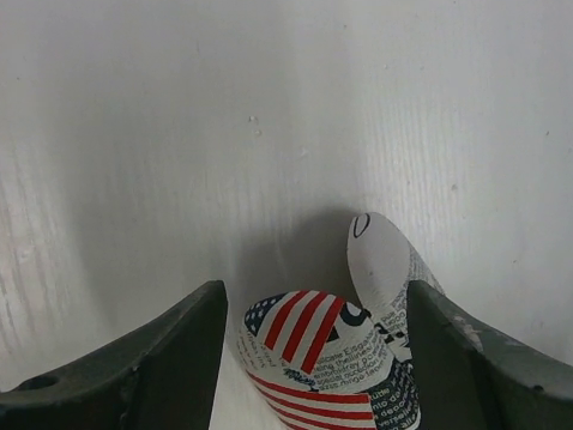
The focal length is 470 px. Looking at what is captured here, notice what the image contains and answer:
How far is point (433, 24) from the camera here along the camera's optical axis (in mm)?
212

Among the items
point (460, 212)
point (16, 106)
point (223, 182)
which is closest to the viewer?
point (16, 106)

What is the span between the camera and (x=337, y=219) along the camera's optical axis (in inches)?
7.99

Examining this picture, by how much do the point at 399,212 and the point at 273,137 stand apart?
0.227ft

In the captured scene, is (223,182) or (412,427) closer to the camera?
(412,427)

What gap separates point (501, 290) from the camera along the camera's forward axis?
0.241 meters

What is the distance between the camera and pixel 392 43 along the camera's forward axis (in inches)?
8.10

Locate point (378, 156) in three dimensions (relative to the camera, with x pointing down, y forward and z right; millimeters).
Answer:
(-26, 208, 41)

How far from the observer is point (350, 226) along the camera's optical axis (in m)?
0.189

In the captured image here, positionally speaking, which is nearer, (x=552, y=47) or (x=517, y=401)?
(x=517, y=401)

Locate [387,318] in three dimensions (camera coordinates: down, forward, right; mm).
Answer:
(38, 169, 37)

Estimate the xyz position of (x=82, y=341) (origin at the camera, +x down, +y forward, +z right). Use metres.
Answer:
(0.045, 0.170, -0.073)

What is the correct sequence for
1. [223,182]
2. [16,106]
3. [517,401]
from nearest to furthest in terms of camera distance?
[517,401] → [16,106] → [223,182]

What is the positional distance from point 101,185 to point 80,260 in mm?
27

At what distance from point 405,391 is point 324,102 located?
11.8 centimetres

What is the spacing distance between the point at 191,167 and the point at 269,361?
0.078 metres

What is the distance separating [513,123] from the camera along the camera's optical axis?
0.235 metres

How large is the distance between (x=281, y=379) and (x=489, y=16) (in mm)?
195

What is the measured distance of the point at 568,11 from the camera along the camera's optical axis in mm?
243

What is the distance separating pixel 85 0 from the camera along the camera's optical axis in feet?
0.534

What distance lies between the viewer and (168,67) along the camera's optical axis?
6.84 inches

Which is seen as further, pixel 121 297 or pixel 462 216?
pixel 462 216

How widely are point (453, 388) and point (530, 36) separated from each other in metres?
0.213
